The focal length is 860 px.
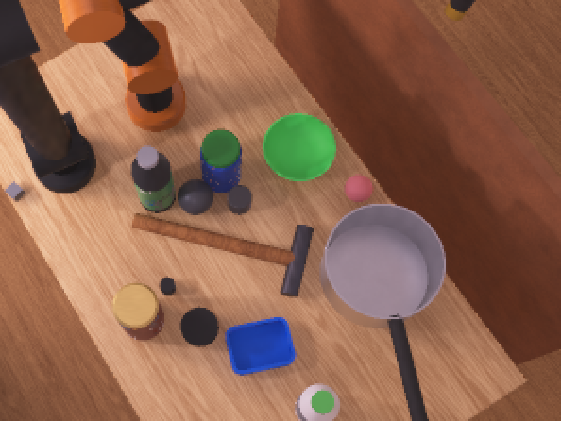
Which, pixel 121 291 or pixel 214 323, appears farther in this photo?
pixel 214 323

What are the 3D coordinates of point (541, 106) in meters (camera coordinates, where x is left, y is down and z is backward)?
(-0.677, -0.274, -2.373)

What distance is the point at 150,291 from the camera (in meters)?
1.197

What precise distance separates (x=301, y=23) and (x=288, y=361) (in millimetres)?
781

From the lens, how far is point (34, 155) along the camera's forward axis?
124.1 cm

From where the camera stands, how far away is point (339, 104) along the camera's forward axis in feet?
6.075

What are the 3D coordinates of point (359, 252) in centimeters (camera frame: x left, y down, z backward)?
(-11.9, 6.4, -135.4)

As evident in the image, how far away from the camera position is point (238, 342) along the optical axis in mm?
1303

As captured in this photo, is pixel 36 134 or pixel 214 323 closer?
pixel 36 134

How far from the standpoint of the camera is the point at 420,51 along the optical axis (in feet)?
4.587

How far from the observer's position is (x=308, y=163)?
4.565 ft

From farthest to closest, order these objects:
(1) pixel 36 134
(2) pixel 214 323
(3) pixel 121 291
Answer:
1. (2) pixel 214 323
2. (3) pixel 121 291
3. (1) pixel 36 134

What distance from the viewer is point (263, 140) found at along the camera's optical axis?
136.9 cm

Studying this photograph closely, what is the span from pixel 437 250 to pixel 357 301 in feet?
0.467

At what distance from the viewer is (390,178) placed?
6.026ft

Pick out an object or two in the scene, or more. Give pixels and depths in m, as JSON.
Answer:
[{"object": "pot", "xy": [386, 282], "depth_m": 1.342}, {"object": "bottle", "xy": [153, 180], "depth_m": 1.224}, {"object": "can", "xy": [138, 310], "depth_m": 1.188}]

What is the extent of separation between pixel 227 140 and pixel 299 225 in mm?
183

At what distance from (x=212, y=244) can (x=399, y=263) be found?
28.7cm
